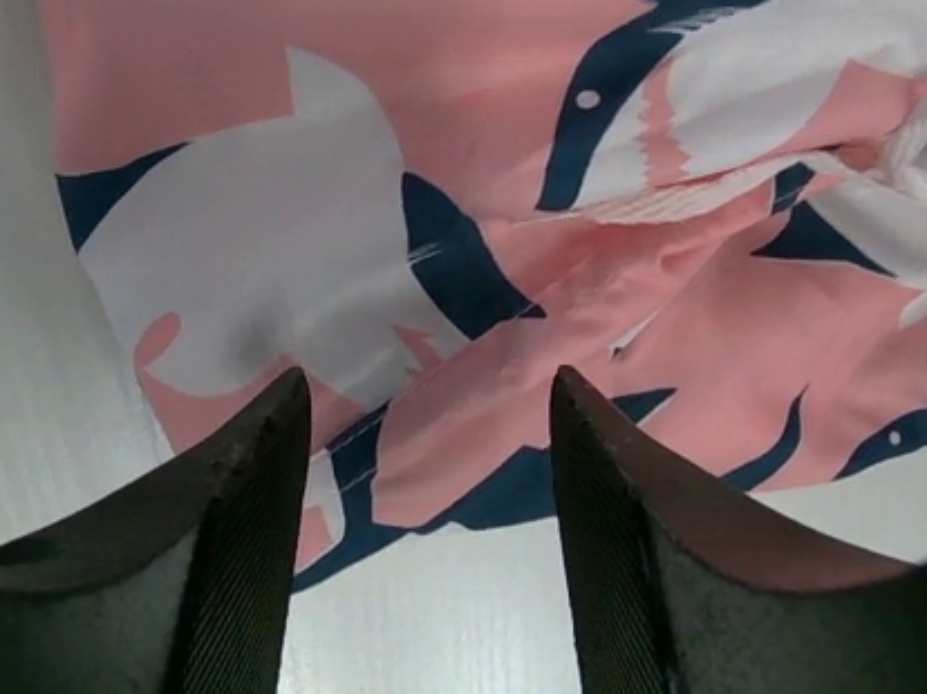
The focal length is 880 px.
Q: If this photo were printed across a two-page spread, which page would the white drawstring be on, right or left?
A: Right
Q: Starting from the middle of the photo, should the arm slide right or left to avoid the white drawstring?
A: Left
